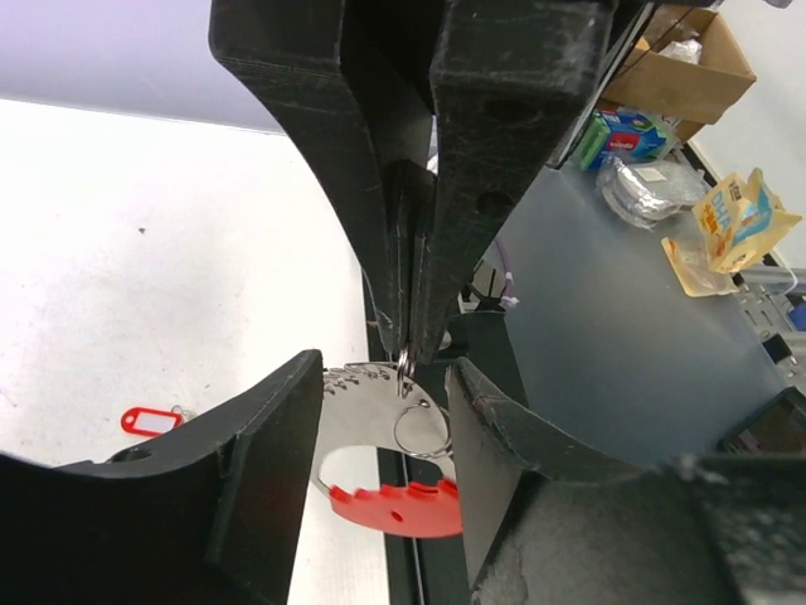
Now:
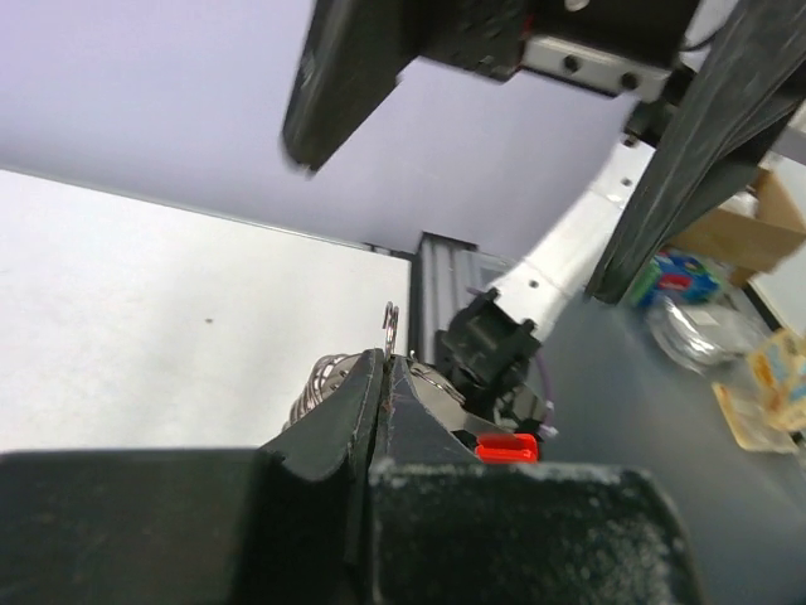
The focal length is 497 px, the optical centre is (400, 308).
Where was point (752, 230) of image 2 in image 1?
[697, 78]
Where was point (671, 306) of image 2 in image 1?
[621, 166]
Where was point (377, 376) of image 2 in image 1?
on the gripper
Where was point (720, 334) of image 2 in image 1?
[668, 189]
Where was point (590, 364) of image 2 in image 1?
[544, 233]
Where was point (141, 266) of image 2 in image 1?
[51, 178]
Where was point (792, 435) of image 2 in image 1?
[733, 277]
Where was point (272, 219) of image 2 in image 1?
[193, 113]
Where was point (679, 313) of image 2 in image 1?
[628, 172]
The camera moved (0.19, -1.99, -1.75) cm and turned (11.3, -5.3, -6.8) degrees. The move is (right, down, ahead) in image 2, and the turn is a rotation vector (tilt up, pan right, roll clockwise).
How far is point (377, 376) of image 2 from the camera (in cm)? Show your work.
Match in image 1: it moves with the camera, so can't triangulate
Depth by eye ≈ 12.1 cm
